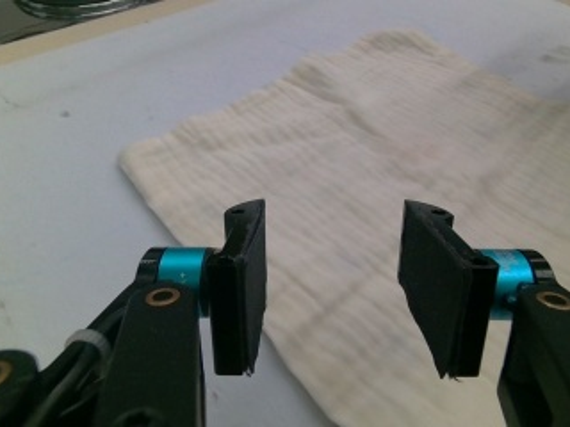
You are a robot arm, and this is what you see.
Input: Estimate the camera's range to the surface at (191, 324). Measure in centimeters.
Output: roughly 6 cm
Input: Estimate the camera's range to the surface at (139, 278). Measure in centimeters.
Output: roughly 8 cm
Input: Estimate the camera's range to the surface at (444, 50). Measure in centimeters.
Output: roughly 35 cm
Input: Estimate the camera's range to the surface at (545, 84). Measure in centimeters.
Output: roughly 32 cm
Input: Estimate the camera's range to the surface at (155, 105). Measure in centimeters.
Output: roughly 27 cm
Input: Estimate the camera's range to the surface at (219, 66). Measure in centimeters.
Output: roughly 31 cm
